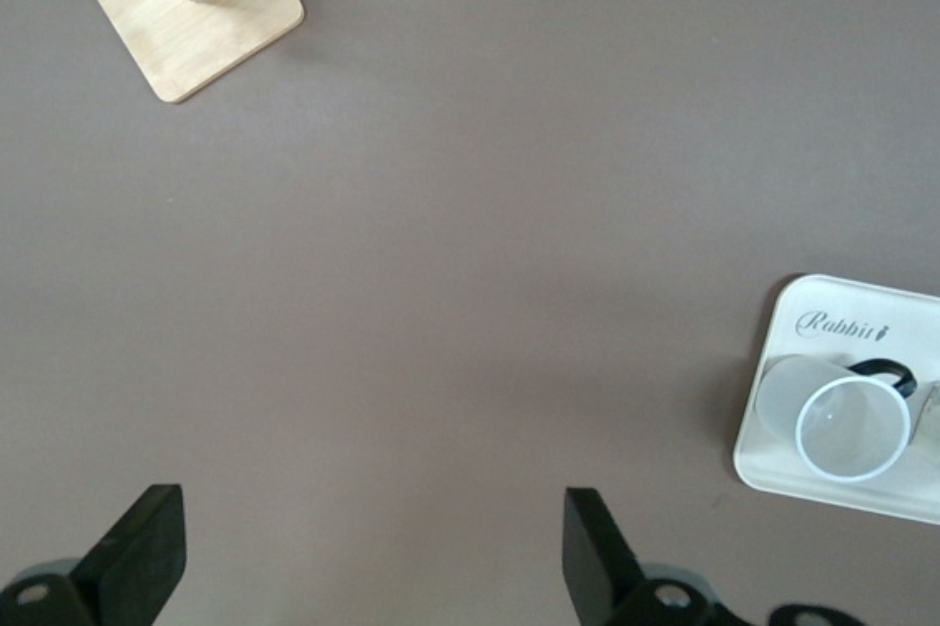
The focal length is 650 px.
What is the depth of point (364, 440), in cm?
65.8
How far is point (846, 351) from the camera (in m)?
0.625
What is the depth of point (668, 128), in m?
0.603
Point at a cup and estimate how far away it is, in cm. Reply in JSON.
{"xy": [846, 420], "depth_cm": 60.7}
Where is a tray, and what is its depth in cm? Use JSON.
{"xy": [837, 321], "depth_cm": 62.0}
